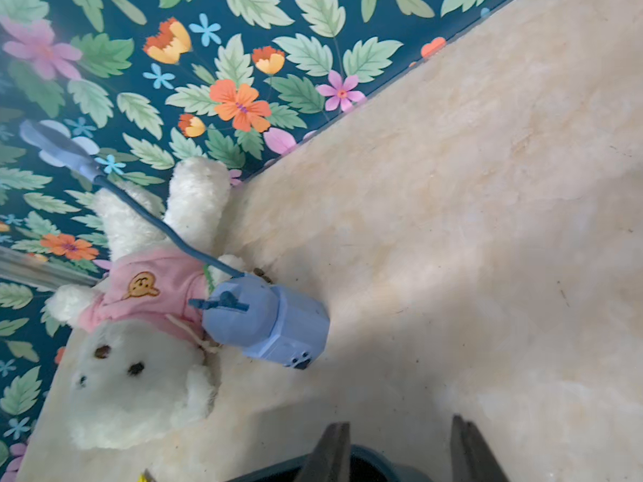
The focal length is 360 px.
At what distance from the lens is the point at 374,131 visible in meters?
0.420

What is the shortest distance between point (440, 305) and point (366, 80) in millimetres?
313

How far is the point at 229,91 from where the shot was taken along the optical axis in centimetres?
49.6

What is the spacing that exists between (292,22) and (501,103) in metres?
0.253

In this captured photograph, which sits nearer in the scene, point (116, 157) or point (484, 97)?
point (484, 97)

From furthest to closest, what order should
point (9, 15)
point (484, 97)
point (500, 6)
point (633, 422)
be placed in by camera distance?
1. point (9, 15)
2. point (500, 6)
3. point (484, 97)
4. point (633, 422)

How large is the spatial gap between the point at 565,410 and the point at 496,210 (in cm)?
13.9

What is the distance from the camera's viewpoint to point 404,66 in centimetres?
44.5

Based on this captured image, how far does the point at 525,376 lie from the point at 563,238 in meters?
0.091

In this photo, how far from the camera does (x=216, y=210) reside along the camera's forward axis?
19.71 inches

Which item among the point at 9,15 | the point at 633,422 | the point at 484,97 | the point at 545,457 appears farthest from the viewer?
the point at 9,15

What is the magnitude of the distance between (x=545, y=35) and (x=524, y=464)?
331 millimetres

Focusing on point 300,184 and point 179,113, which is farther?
point 179,113

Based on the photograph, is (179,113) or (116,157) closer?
(179,113)

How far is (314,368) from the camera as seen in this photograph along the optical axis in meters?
0.336

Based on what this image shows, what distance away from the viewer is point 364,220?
14.54 inches

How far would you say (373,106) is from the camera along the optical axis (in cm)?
43.9

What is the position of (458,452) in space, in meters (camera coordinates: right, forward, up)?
(0.031, 0.077, -0.044)

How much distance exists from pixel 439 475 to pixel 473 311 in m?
0.101

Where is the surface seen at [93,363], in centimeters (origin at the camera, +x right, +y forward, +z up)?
(-20.8, 38.9, -10.6)

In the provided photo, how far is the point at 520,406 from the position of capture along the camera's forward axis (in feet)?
0.669

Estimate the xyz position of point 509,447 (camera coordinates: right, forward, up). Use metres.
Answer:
(0.112, 0.201, -0.115)

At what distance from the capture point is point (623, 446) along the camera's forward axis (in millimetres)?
163
